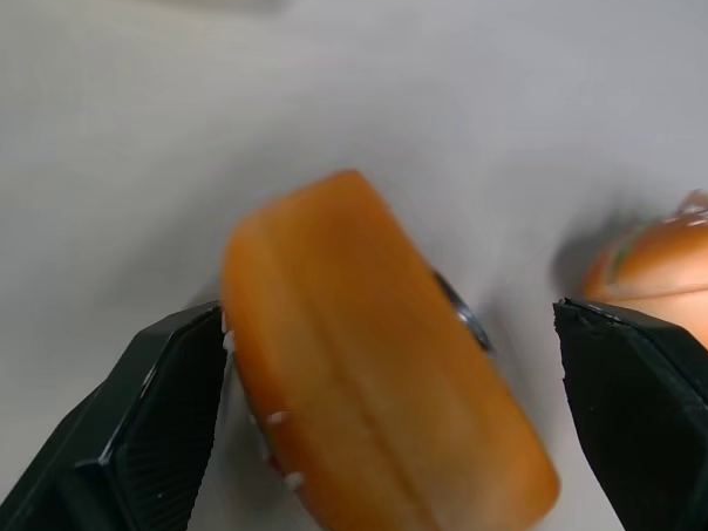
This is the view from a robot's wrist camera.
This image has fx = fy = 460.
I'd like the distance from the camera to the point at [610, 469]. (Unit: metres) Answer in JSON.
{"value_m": 0.078}
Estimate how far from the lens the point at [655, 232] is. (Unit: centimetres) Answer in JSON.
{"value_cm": 13.1}
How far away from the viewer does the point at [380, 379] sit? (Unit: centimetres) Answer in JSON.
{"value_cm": 7.7}
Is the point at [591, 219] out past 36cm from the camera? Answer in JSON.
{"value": false}
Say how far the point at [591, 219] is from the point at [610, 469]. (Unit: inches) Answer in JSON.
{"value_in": 4.3}
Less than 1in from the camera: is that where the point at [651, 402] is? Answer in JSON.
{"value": false}
